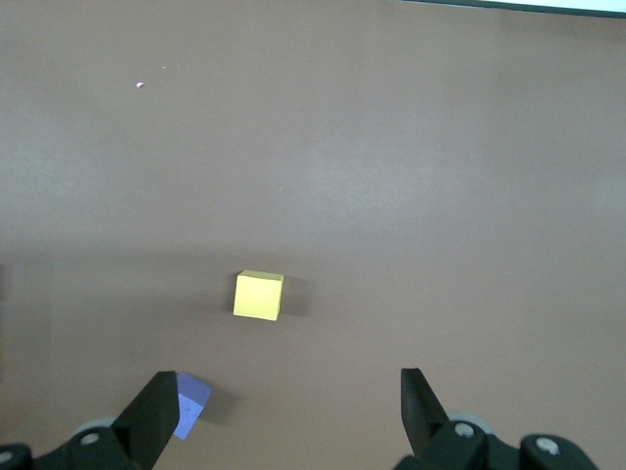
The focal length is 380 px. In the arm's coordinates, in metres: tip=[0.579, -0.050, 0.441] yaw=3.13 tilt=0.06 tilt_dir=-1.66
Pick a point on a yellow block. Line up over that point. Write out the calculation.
Yellow block: at (259, 289)
Where the gripper would land: (304, 259)
Offset right in the image ≈ -0.066 m
Offset up in the image ≈ -0.036 m
Image right, in the arm's axes = (cos(yaw), sin(yaw)) = (cos(3.13), sin(3.13)) = (-1.000, 0.012)
Image up, in the arm's axes = (-sin(yaw), cos(yaw)) = (-0.012, -1.000)
Move = offset right * image right + offset up * image up = -0.066 * (-1.000, 0.012) + (-0.036) * (-0.012, -1.000) = (0.066, 0.035) m
Goal = tip + move = (0.579, -0.050) + (0.066, 0.035) = (0.645, -0.015) m
Length of the move = sqrt(0.066^2 + 0.035^2) = 0.075 m
Lined up before moving (within 0.02 m)? 0.075 >= 0.02, so no
